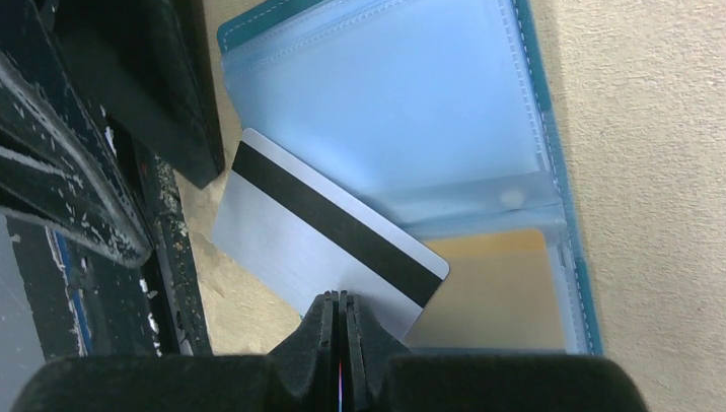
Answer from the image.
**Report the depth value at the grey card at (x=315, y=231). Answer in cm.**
15.5 cm

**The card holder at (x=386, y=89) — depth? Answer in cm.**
13.0 cm

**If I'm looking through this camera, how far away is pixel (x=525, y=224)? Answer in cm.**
12.5 cm

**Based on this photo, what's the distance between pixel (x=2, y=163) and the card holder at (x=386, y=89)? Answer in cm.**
10.7 cm

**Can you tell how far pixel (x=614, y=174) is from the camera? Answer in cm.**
11.8 cm

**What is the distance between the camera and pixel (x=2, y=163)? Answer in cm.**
11.2 cm

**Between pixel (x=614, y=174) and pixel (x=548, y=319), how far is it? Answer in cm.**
4.4 cm

